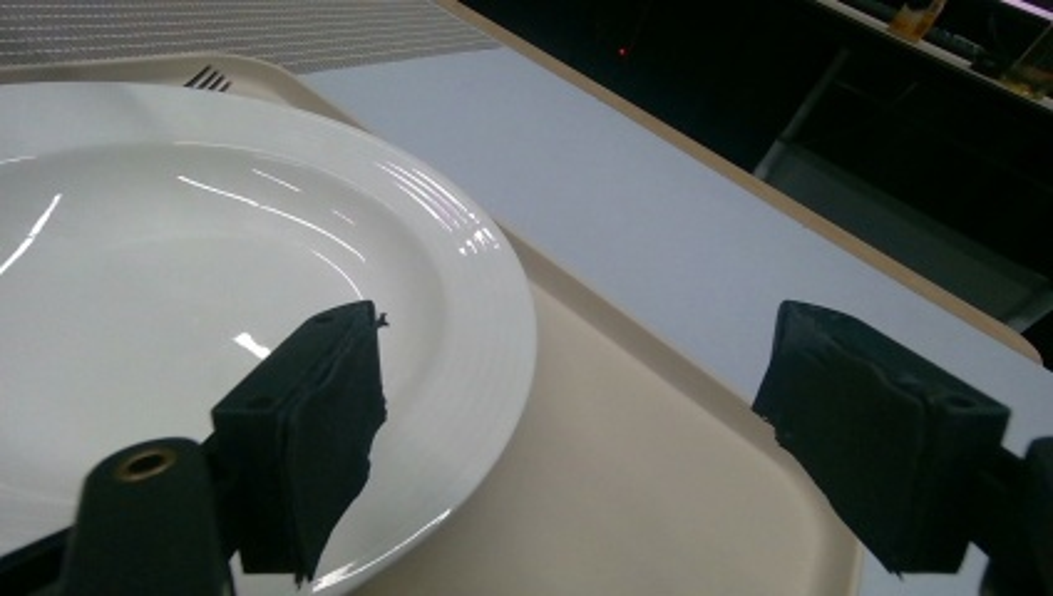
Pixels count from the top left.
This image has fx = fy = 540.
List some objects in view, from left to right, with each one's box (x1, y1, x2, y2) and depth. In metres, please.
1. white plate: [0, 82, 536, 591], 0.200 m
2. beige tray: [17, 55, 862, 596], 0.195 m
3. fork: [184, 65, 231, 92], 0.274 m

